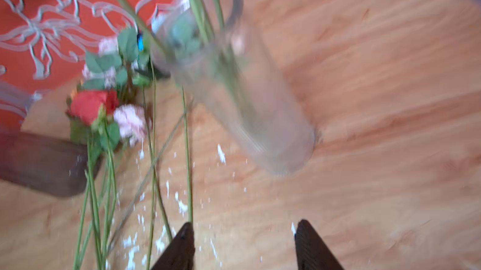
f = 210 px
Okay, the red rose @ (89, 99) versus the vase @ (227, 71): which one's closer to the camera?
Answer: Of the red rose @ (89, 99) and the vase @ (227, 71), the camera is closer to the vase.
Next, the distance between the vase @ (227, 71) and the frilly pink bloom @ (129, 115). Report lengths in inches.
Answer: The distance of the vase @ (227, 71) from the frilly pink bloom @ (129, 115) is about 12.7 inches.
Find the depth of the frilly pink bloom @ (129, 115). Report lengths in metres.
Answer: The frilly pink bloom @ (129, 115) lies at roughly 0.377 metres from the camera.
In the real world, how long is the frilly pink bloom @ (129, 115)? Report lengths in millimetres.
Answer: The physical length of the frilly pink bloom @ (129, 115) comes to roughly 68 millimetres.
